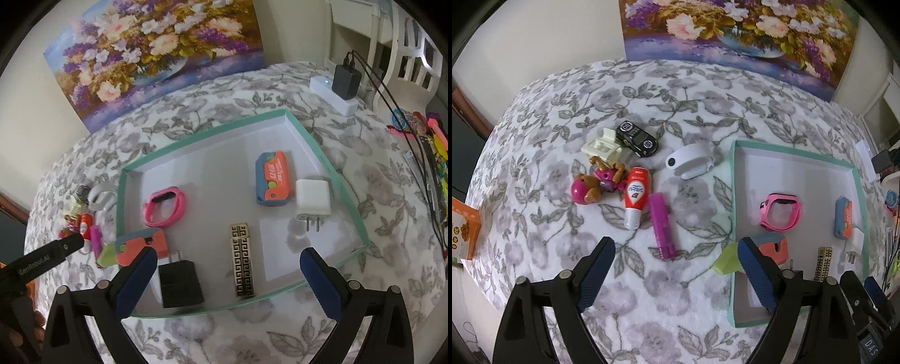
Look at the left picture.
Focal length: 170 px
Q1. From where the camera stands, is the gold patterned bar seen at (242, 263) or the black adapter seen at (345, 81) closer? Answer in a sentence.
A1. Comparing how far the gold patterned bar seen at (242, 263) and the black adapter seen at (345, 81) are from the camera, the nearer is the gold patterned bar.

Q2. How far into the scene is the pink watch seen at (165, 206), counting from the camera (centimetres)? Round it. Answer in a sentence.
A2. The range from the camera to the pink watch seen at (165, 206) is 24 centimetres.

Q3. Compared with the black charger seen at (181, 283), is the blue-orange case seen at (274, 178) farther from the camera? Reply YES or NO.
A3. YES

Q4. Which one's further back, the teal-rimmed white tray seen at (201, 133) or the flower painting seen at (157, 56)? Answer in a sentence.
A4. Comparing the flower painting seen at (157, 56) and the teal-rimmed white tray seen at (201, 133), the more distant object is the flower painting.

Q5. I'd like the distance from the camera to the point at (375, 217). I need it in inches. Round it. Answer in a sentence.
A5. The point at (375, 217) lies at roughly 7 inches from the camera.

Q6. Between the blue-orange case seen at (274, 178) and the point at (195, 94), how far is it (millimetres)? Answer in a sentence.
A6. The distance from the point at (195, 94) to the blue-orange case seen at (274, 178) is 307 millimetres.

